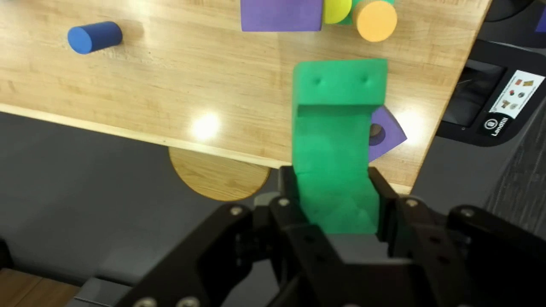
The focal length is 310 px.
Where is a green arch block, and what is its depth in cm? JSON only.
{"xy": [339, 140], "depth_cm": 15.3}
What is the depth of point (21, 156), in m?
2.031
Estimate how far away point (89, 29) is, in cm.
45.3
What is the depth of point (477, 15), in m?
0.423
